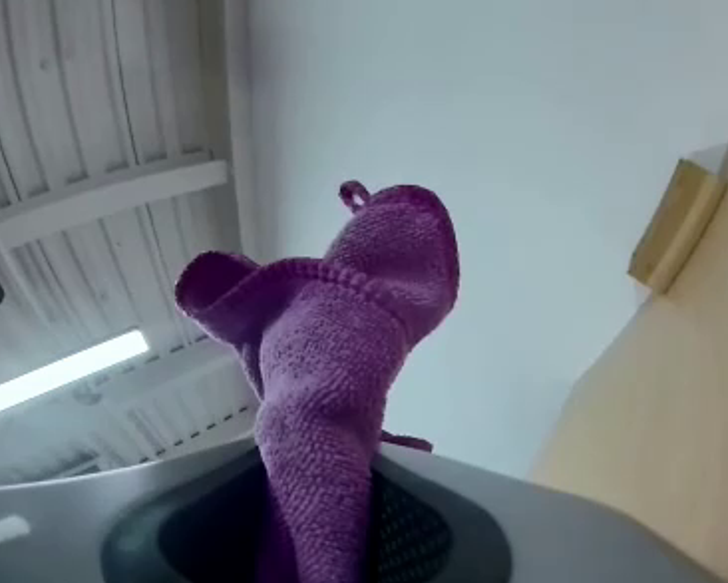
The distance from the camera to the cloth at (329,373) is 83 mm.
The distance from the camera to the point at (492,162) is 699 mm.
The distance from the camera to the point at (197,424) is 2906 mm.
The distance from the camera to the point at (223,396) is 2955 mm.
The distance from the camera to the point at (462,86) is 662 mm.
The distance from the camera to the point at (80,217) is 1067 mm.
